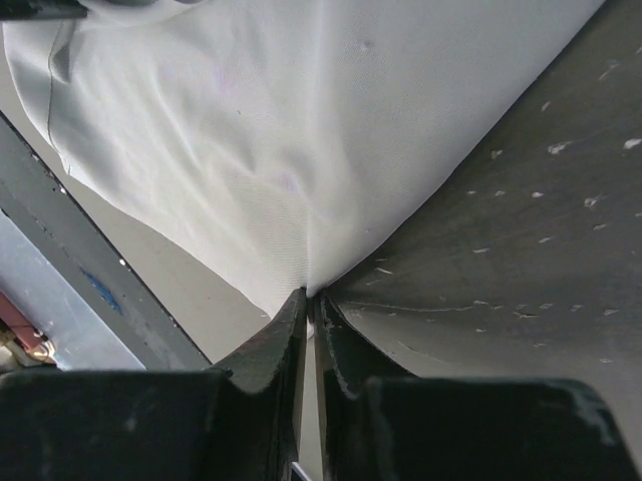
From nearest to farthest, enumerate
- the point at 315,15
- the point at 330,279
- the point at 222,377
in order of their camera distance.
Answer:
1. the point at 222,377
2. the point at 315,15
3. the point at 330,279

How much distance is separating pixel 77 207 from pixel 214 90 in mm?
163

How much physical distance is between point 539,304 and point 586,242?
0.073 ft

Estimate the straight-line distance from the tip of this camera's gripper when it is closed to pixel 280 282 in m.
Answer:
0.016

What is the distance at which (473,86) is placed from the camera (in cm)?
7.9

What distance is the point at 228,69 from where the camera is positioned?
0.361 ft

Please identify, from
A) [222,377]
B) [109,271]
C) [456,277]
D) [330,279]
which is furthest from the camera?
[109,271]

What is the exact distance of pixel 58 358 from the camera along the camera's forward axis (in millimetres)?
590

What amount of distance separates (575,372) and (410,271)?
0.171 ft

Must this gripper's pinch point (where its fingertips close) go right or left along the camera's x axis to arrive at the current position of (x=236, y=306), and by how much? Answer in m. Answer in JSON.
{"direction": "left", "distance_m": 0.038}

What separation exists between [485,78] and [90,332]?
1.354 feet

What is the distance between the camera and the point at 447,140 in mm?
89

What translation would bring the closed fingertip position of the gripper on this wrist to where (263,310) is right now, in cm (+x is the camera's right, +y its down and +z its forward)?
(-2.3, 1.1, 3.3)

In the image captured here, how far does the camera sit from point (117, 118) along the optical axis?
0.156 metres

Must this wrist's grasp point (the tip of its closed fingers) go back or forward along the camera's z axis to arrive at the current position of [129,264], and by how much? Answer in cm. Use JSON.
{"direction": "forward", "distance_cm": 9.2}

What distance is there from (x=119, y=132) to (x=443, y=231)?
136mm

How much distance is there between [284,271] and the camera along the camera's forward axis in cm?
15.3

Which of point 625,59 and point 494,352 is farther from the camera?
point 494,352

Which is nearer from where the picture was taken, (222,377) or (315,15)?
(222,377)

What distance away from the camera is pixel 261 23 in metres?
0.097

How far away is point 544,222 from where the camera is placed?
0.289 feet

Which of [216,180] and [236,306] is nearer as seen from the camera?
[216,180]

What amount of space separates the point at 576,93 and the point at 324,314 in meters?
0.079

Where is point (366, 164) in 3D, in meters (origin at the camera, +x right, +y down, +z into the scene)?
(0.012, -0.021, 0.103)

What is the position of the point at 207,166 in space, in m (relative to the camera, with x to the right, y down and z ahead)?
(-0.040, -0.027, 0.139)

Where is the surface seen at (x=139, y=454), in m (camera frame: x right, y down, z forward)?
(-0.014, 0.016, 0.030)

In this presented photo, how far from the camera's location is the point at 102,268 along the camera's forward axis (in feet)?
0.863
